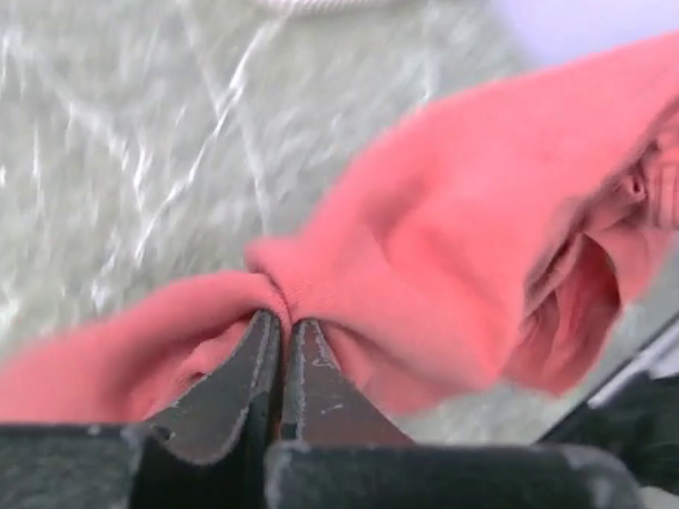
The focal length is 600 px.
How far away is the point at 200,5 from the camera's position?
0.602 meters

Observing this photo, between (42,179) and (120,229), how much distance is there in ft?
0.245

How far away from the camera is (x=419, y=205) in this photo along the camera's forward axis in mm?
189

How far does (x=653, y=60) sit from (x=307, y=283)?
154 mm

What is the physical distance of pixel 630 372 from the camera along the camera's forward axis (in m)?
0.612

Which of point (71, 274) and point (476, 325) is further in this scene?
point (71, 274)

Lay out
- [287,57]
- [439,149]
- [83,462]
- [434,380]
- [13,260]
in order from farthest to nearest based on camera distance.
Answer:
[287,57] → [13,260] → [439,149] → [434,380] → [83,462]

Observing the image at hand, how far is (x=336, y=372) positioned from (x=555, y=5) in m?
0.748

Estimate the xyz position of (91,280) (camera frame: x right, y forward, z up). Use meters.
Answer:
(-0.192, 0.457, -0.020)

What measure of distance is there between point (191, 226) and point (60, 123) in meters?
0.141

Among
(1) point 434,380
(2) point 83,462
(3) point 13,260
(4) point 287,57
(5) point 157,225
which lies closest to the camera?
(2) point 83,462

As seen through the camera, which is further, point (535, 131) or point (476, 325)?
point (535, 131)

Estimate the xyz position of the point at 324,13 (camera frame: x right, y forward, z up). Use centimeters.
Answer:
(-1.7, 65.9, 26.5)

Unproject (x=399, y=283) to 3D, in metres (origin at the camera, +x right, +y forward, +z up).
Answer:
(0.016, 0.164, -0.008)

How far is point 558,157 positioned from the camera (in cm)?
19.6

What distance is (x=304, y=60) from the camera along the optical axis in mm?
621

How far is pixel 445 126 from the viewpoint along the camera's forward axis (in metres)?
0.209

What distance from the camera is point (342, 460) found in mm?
33

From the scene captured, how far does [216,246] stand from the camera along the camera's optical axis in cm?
50.5

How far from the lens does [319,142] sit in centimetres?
58.8

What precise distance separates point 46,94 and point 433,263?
44.9 cm

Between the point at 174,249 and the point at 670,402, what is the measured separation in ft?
1.316

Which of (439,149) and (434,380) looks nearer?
(434,380)
